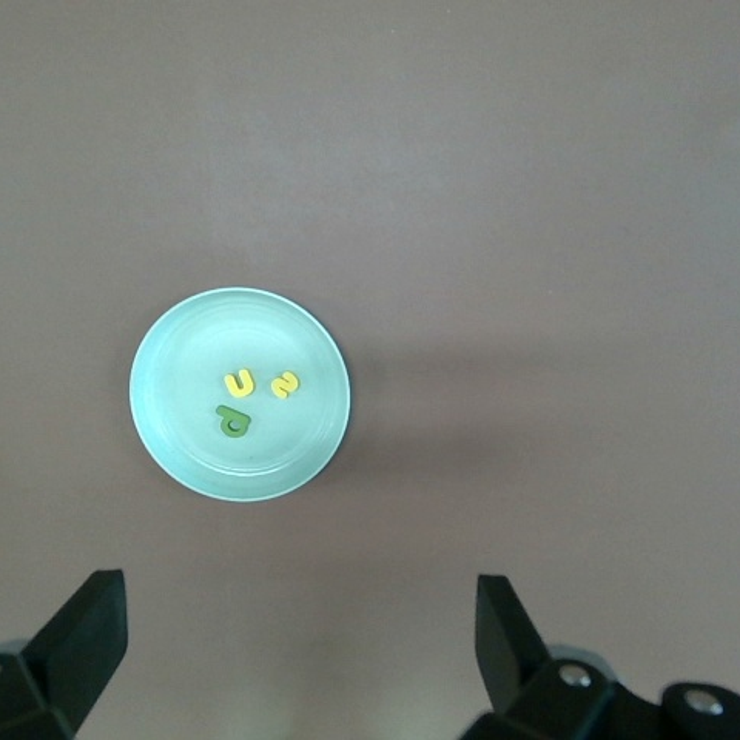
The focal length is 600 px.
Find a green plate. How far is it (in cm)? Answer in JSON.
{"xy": [238, 378], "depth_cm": 55.1}
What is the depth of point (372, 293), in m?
0.540
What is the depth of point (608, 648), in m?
0.598
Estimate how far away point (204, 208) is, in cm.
52.8
